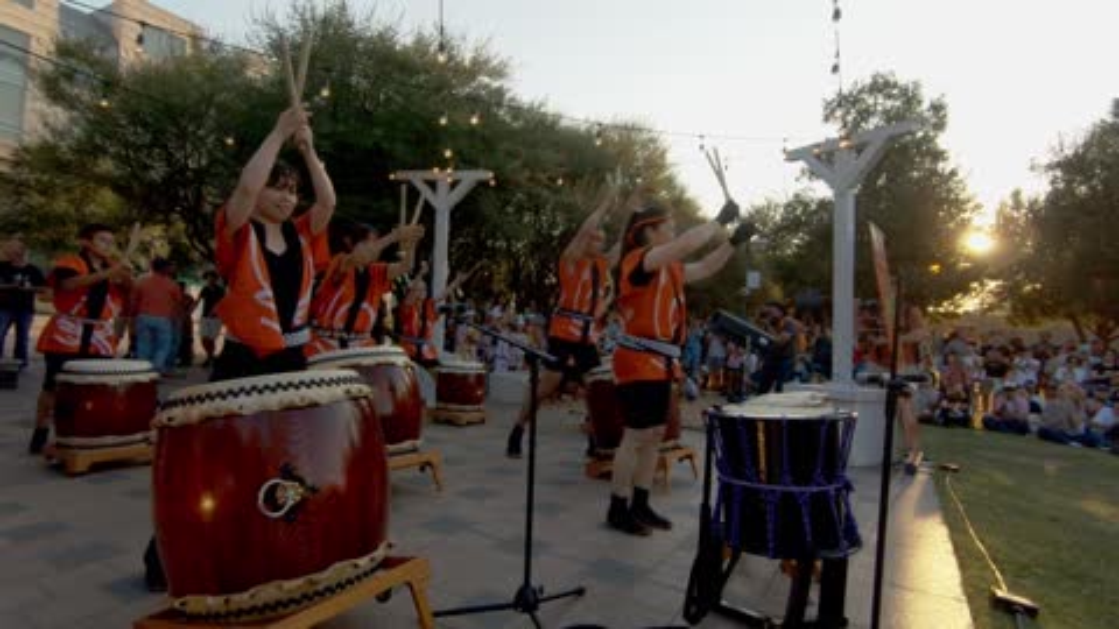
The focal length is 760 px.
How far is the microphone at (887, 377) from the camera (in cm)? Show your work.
Edges: (856, 379), (931, 379)
Actual span across the view ≈ 28.2 cm
Apparent span = 931 − 856 = 75 px
Depth = focal length × actual span ÷ apparent span = 760 × 28.2 ÷ 75 = 285.8 cm
